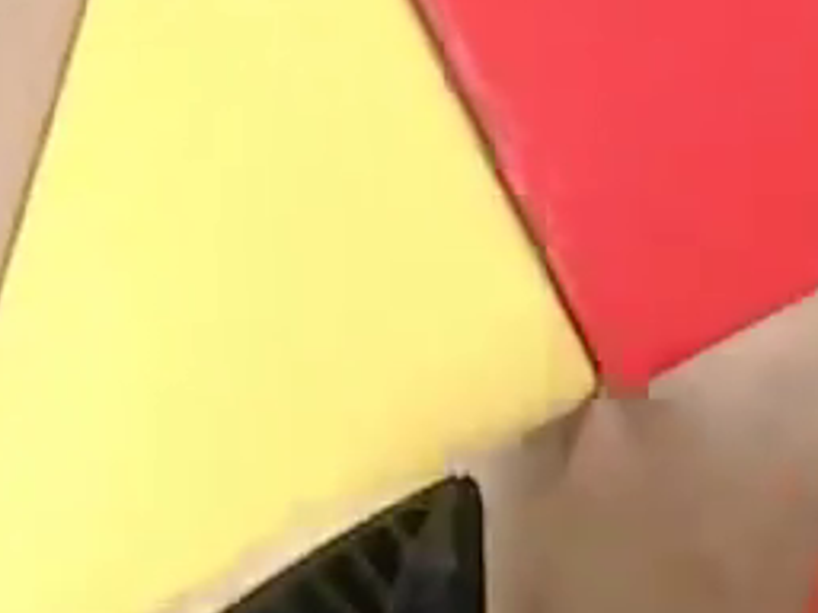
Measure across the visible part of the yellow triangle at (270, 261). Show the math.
True size ~ 5.0 cm
Opposite edges: (28, 187), (590, 360)
Apparent size = sqrt((590 - 28)**2 + (360 - 187)**2) = 588 px
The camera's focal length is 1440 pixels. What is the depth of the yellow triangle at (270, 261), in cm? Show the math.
Distance = focal length * true size / apparent size = 1440 * 5.0 / 588 = 12.2 cm
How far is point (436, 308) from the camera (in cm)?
12.5
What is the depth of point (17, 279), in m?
0.122
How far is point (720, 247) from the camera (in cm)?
12.7
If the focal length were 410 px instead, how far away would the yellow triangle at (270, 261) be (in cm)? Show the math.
Distance = focal length * true size / apparent size = 410 * 5.0 / 588 = 3.5 cm
